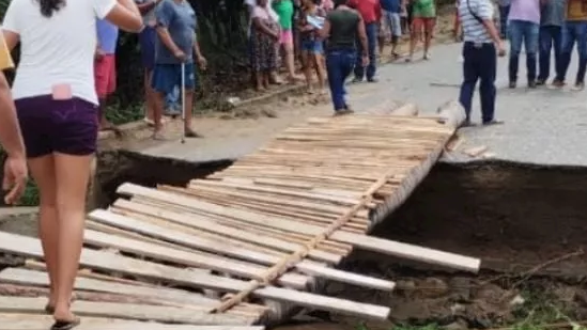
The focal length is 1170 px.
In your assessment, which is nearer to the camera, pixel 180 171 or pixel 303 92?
pixel 180 171

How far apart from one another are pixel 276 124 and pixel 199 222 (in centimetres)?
515

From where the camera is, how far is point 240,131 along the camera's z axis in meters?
11.4

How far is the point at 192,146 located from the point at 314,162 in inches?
80.7

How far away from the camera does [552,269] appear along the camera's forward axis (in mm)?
9428

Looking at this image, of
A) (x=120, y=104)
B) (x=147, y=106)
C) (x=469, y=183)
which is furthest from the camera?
(x=120, y=104)

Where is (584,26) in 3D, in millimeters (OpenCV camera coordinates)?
(3037, -1456, 12720)

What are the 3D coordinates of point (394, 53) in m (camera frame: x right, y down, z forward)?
(1.47, -1.65, 17.63)

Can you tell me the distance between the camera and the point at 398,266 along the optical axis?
973cm

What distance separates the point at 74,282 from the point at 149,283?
0.81 meters

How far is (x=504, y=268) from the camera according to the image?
9518mm

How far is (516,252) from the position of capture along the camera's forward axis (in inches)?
374

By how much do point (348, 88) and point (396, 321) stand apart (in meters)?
5.50

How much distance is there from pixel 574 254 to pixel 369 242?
10.5 feet

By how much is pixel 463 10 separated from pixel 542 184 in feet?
5.86

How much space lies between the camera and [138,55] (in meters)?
14.0

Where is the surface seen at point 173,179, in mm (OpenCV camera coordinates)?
(-1031, 128, 10019)

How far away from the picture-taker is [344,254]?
6558 mm

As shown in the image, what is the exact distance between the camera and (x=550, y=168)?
9228 mm

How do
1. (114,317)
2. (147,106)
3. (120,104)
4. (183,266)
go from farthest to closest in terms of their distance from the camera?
1. (120,104)
2. (147,106)
3. (183,266)
4. (114,317)

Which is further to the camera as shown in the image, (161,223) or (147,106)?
(147,106)

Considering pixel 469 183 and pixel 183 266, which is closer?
pixel 183 266

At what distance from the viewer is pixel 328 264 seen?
20.8ft
